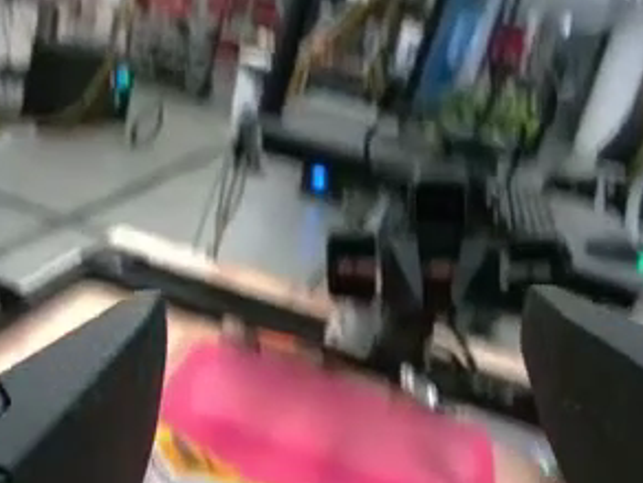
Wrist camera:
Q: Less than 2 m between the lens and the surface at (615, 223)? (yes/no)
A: yes
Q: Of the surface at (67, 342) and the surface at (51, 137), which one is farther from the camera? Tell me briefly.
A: I'd go with the surface at (51, 137).
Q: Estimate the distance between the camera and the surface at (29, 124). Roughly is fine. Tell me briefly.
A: About 4.6 m from the camera.
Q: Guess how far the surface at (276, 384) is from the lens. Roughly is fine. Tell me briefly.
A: Somewhere near 0.6 m.
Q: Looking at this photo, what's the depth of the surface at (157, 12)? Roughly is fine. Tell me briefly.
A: Approximately 5.0 m.
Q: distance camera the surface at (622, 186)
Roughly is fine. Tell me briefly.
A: 4.3 m.
